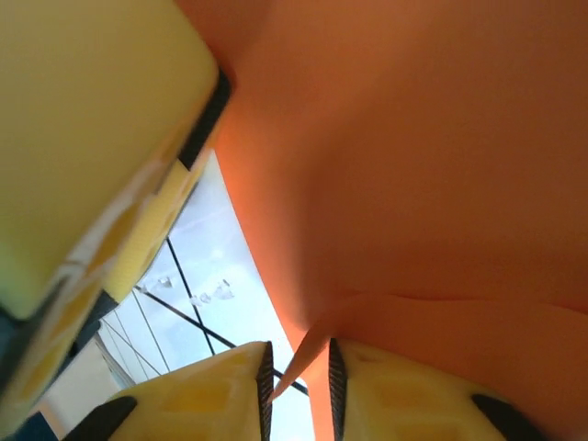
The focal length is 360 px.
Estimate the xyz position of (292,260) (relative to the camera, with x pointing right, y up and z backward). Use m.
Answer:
(0.000, -0.009, -0.092)

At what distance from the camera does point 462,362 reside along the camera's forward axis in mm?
67

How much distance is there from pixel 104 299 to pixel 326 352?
58 millimetres

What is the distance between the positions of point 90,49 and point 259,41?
38 mm

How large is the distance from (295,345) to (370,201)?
6.1cm

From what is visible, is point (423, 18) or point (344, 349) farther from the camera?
point (344, 349)

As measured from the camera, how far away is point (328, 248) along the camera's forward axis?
8.1 cm

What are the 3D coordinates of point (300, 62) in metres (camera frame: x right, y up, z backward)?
(0.001, 0.029, -0.065)

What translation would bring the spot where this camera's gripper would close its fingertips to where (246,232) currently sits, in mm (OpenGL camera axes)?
(-15, 32, -10)

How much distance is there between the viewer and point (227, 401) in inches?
2.50

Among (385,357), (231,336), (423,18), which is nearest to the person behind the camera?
(423,18)

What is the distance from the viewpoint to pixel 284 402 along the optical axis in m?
0.136

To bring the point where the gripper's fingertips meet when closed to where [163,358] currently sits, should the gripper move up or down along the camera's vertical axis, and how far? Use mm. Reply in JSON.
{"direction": "down", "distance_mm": 64}

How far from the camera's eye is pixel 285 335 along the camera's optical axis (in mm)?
113

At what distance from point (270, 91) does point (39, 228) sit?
0.172ft

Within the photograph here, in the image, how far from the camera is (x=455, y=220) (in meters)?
0.056

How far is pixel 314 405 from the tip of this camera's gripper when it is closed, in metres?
0.031

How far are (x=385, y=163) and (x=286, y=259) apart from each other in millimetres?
42

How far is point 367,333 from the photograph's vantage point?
0.081 m

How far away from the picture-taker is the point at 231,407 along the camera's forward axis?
61mm

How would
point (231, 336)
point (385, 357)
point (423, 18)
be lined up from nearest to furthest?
point (423, 18)
point (385, 357)
point (231, 336)

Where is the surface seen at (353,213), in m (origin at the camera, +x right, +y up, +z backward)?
(0.012, 0.002, -0.071)

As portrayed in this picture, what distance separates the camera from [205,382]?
7.0 cm

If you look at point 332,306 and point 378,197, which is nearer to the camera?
point 378,197

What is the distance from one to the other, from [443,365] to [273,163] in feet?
0.179

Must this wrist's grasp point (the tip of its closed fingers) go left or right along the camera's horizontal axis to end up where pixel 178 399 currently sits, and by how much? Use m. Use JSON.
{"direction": "left", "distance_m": 0.023}
